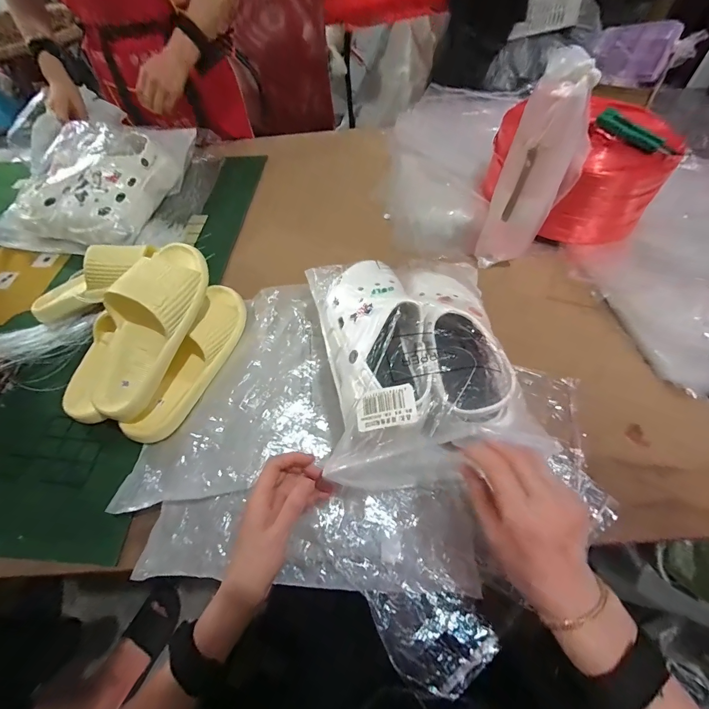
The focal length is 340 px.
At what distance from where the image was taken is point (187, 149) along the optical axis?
0.759 metres

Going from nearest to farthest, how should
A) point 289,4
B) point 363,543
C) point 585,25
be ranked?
point 363,543 → point 289,4 → point 585,25

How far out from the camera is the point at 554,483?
262 mm

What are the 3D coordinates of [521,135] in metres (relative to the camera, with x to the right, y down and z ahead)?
(0.217, -0.285, 0.447)

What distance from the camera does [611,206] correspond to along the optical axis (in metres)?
0.543

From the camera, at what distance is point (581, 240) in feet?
1.906

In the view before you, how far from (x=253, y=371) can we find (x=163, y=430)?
141mm

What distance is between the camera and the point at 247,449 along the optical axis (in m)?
0.423

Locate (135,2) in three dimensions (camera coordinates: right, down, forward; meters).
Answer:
(-0.448, -0.721, 0.701)

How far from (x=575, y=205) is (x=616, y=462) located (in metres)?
0.416

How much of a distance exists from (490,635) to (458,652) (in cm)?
3.6

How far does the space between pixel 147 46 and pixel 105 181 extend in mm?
339

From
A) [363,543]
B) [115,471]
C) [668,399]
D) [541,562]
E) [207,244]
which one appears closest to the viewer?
[541,562]

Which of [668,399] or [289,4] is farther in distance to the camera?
[289,4]

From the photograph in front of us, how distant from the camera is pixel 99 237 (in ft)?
2.082

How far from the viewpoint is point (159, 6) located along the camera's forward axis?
73.0 centimetres

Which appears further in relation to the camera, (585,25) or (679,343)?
(585,25)

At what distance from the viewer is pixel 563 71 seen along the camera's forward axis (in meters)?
0.387

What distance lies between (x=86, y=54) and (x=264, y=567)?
3.544 ft

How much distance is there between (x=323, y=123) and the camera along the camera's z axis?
1.327 meters

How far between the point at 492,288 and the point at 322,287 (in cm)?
29.1

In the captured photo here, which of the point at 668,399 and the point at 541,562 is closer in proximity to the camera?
the point at 541,562

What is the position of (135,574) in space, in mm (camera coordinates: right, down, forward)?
(-235, 237, 368)
